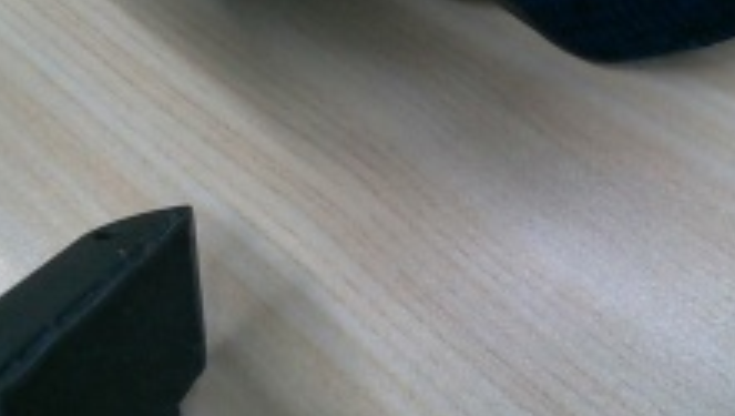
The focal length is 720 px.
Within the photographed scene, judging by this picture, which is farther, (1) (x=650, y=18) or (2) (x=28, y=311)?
(1) (x=650, y=18)

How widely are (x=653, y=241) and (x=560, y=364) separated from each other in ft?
0.079

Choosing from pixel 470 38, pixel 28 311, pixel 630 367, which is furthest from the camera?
pixel 470 38

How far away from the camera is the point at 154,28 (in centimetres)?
13.4

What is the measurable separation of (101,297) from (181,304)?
0.015 m

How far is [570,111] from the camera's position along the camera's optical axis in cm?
11.6

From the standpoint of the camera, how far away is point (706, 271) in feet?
0.337

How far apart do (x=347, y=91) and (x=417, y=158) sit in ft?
0.058

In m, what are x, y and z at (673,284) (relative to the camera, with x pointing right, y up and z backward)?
(0.045, -0.011, -0.102)

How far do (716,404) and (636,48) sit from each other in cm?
5.8

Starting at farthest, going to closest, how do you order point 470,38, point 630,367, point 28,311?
point 470,38 > point 630,367 > point 28,311

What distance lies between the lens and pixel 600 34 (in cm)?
11.5

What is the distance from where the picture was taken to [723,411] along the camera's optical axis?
3.72 inches

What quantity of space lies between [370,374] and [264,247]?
26mm

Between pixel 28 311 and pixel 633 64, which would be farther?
pixel 633 64

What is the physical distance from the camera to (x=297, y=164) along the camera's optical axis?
119 millimetres

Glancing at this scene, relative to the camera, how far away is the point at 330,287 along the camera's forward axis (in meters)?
0.110

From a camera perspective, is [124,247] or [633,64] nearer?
[124,247]

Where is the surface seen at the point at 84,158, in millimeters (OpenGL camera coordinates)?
(-45, 8, -124)

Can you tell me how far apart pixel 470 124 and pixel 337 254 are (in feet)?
0.099

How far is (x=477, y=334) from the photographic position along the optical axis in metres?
0.104

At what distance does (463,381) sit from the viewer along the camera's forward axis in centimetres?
10.1

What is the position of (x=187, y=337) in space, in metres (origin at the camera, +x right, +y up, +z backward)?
(-0.020, -0.015, -0.087)
